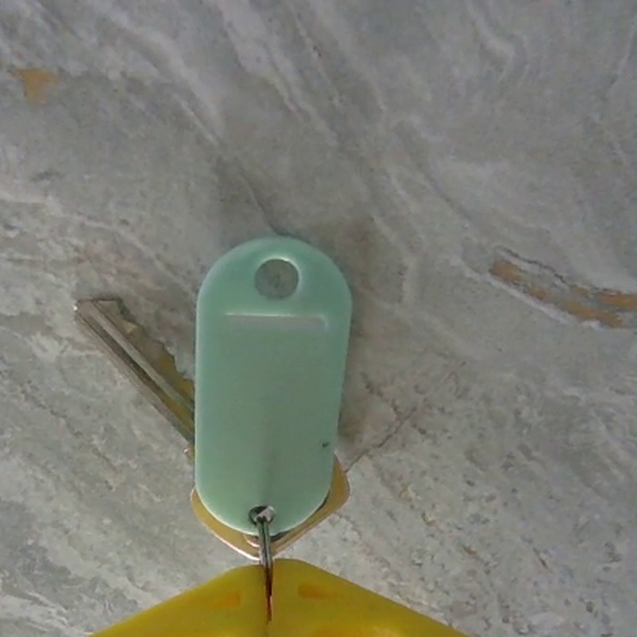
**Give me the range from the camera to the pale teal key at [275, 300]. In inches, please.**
3.3 in

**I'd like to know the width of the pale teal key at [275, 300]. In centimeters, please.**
2.1 cm

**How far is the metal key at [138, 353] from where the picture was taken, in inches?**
3.7 in

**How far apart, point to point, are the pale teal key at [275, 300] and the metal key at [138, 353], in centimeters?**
2.5 cm

